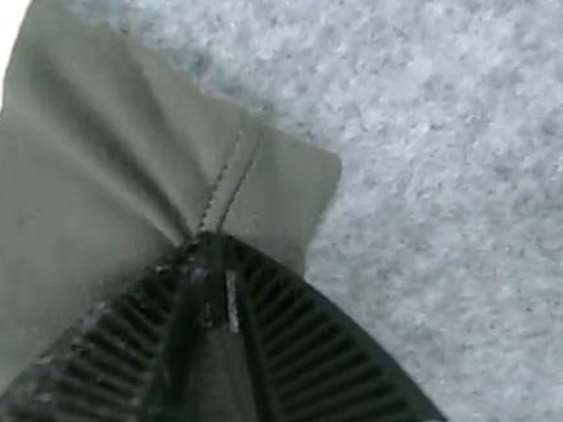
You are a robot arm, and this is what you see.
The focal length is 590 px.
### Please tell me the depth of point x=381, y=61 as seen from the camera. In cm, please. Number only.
11.6

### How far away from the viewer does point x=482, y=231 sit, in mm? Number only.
133

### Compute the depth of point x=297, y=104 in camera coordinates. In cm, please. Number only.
11.7

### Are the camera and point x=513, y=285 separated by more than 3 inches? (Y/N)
Y

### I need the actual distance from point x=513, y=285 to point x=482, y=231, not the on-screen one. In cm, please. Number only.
1.6

